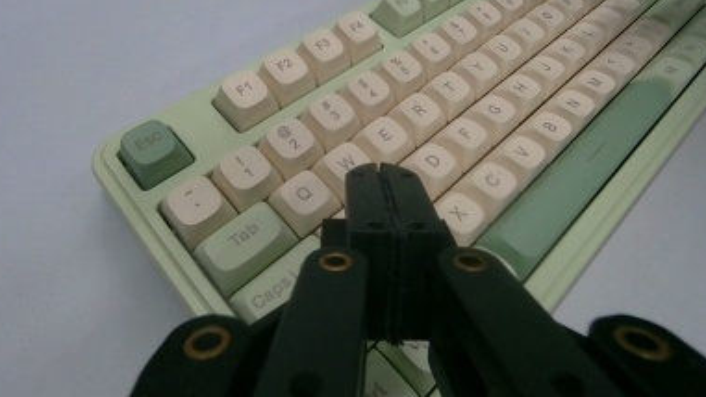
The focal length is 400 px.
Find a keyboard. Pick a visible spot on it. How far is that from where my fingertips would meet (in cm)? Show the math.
Where the fingertips would meet: at (370, 201), depth ≈ 11.4 cm
Keyboard: at (521, 76), depth ≈ 16.8 cm
Ahead = object depth − fingertip depth = 16.8 − 11.4 = 5.4 cm
Right of the fingertips ≈ 6.8 cm
Down from the fingertips ≈ -4.9 cm
Total distance = √(ahead² + right² + down²) = √(5.4² + 6.8² + (-4.9)²) = 10.0 cm
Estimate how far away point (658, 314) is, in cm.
14.3
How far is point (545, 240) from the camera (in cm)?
12.9
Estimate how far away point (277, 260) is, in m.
0.12
